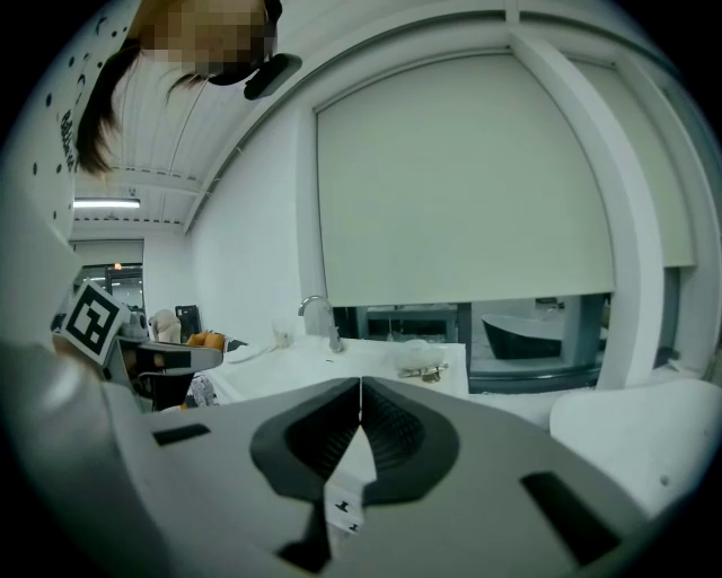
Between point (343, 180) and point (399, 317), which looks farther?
point (399, 317)

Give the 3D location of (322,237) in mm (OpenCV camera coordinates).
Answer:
(-260, -322, 1017)

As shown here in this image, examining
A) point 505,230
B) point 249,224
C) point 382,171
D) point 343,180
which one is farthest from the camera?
point 249,224

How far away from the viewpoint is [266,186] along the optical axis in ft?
3.318

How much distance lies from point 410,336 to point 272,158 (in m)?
1.622

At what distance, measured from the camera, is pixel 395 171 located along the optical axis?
2.501ft

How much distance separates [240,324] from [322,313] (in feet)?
2.979

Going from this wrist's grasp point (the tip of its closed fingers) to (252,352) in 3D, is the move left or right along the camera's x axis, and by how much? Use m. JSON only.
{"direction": "left", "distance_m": 0.540}

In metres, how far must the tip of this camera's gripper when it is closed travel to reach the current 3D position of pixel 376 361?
0.542

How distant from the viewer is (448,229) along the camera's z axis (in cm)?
67.8

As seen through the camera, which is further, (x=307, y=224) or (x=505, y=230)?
(x=307, y=224)

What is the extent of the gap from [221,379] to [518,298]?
115.4cm

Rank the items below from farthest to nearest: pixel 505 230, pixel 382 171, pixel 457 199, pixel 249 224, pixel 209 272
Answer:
1. pixel 209 272
2. pixel 249 224
3. pixel 382 171
4. pixel 457 199
5. pixel 505 230

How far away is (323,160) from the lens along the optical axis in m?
0.976

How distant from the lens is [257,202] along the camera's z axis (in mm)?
1071

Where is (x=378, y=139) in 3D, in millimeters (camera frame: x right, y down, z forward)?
(83, -856, 784)

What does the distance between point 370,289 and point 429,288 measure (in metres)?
0.297

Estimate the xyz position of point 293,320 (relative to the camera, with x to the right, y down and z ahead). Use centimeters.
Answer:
(-40.4, 17.7, 93.3)

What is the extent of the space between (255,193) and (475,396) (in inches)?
77.83

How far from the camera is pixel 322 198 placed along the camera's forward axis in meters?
0.998

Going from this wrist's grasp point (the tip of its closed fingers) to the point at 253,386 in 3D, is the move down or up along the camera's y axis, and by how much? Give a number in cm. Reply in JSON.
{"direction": "down", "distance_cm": 28.4}

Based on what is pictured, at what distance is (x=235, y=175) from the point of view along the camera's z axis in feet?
4.325

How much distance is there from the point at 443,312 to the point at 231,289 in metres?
1.860

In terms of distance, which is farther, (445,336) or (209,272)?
(209,272)

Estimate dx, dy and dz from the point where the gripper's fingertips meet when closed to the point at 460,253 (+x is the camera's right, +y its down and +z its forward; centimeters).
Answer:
(42.2, -20.7, 55.6)

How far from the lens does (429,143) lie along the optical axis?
2.176ft

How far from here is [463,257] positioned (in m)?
0.661
